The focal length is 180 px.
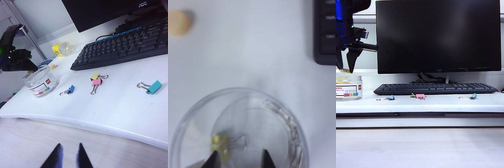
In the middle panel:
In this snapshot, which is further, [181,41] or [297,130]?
[181,41]

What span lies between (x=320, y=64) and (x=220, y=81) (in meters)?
0.109

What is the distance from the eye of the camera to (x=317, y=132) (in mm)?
170

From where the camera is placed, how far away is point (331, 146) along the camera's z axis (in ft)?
0.541

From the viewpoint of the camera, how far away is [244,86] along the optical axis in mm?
196

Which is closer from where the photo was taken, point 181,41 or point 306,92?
point 306,92

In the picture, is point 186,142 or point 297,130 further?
point 186,142

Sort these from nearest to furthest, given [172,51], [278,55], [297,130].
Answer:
[297,130]
[278,55]
[172,51]

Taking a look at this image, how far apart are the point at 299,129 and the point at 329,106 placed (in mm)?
38

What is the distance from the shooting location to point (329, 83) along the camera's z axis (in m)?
0.176

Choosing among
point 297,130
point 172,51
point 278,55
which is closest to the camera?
point 297,130

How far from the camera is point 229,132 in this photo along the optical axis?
18.8 cm

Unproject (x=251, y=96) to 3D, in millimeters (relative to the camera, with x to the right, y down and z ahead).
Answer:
(-1, 14, 191)

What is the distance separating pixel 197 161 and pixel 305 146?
0.113 m

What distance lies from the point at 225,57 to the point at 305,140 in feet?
0.415

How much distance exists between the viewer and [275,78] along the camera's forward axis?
0.190 metres

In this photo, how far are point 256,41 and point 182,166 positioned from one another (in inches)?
6.29

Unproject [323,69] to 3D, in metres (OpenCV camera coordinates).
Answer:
(0.074, -0.015, 0.180)

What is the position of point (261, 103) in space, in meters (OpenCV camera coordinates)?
(0.010, 0.021, 0.187)

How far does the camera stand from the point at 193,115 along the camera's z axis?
0.661 ft

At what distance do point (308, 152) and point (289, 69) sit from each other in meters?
0.085

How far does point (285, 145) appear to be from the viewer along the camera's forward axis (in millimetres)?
173

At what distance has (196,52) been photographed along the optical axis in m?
0.218
